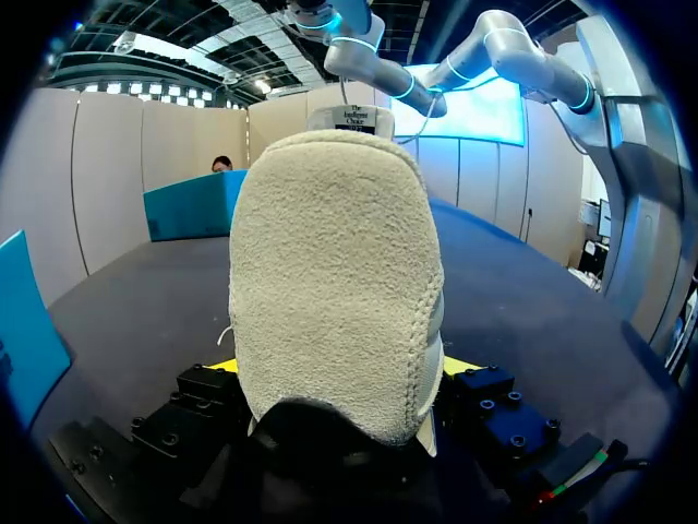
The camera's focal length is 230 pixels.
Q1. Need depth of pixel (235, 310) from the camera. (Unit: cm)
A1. Roughly 6 cm.

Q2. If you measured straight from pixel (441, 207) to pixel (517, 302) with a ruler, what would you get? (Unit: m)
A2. Somewhere around 0.62 m.

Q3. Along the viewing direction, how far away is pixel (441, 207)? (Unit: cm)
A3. That's 74 cm.

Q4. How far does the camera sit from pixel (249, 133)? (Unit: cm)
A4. Pixel (249, 133) sits about 237 cm away.

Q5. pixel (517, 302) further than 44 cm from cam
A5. no

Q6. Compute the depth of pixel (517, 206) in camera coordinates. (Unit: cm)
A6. Its depth is about 184 cm.

